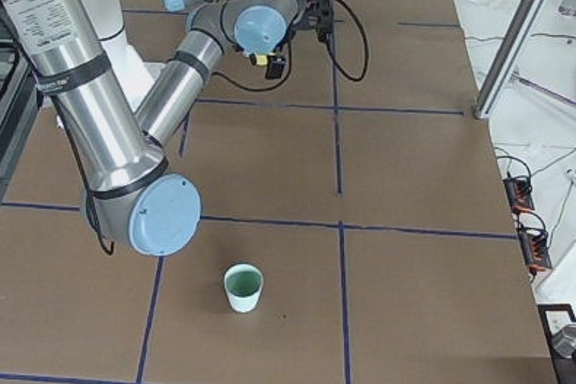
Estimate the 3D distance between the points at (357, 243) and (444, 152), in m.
0.376
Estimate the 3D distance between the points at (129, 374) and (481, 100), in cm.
110.7
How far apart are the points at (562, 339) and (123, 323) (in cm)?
88.8
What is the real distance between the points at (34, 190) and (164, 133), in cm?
53.4
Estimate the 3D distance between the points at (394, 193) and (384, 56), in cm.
53.1
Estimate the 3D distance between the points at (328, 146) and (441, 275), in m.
0.432
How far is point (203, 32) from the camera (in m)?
0.950
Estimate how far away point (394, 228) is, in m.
1.235
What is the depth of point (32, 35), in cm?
62.8
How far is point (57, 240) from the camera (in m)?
1.222
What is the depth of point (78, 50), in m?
0.644
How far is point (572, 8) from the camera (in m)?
1.849
